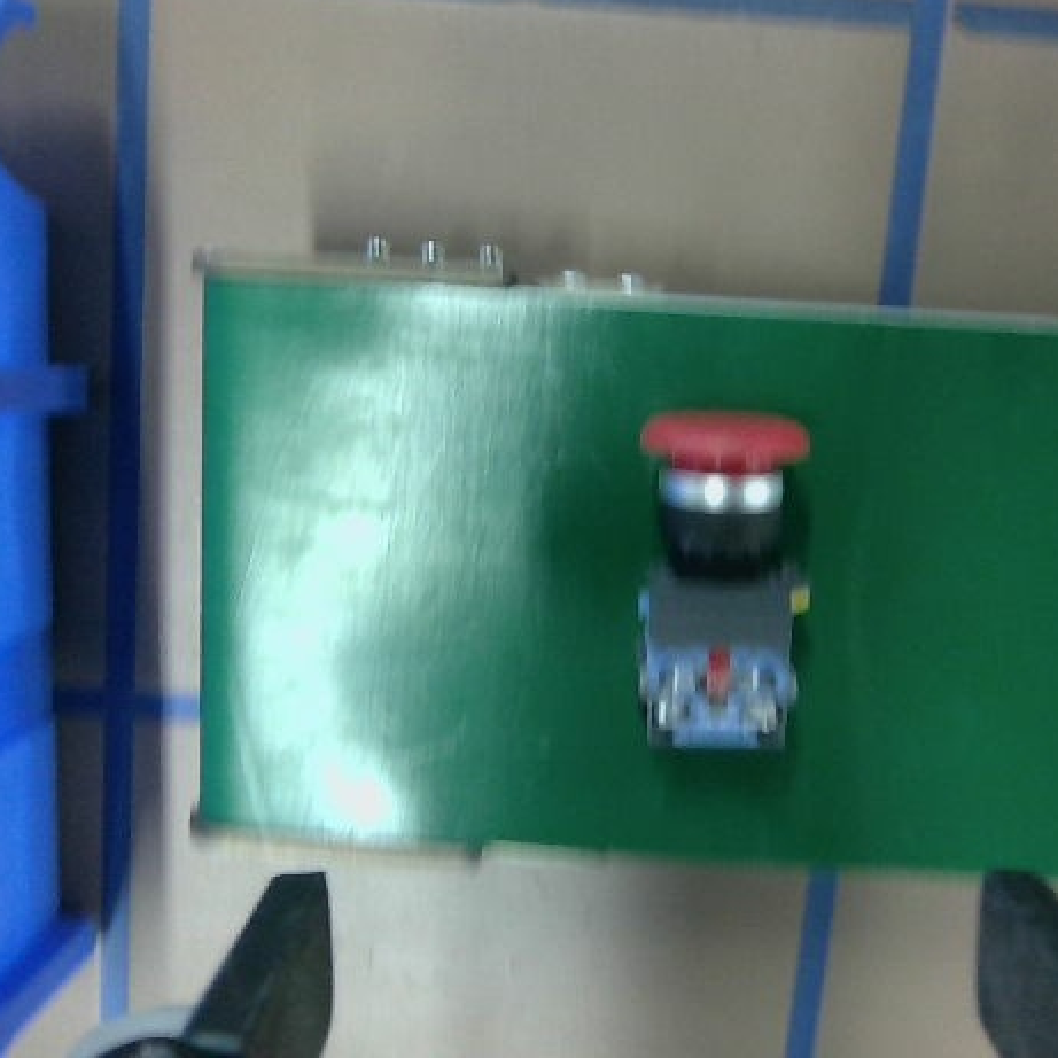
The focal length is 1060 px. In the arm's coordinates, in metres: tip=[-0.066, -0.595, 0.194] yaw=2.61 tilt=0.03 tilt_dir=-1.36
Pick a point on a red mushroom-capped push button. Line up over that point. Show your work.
Red mushroom-capped push button: pixel (737, 444)
Going straight down, the gripper lands at: (643, 694)
Error right in the picture ≈ 0.025 m
Error up in the picture ≈ 0.064 m
Picture right, in the arm's axes = (cos(yaw), sin(yaw)) = (cos(2.61), sin(2.61)) = (-0.862, 0.507)
Picture up, in the arm's axes = (-sin(yaw), cos(yaw)) = (-0.507, -0.862)
Move = error right × picture right + error up × picture up = 0.025 × (-0.862, 0.507) + 0.064 × (-0.507, -0.862) = (-0.054, -0.042) m
Target = tip + move = (-0.066, -0.595) + (-0.054, -0.042) = (-0.120, -0.637) m
Length of the move = √((-0.054)² + (-0.042)²) = 0.068 m
Lined up before moving (within 0.02 m)? 0.068 ≥ 0.02, so no
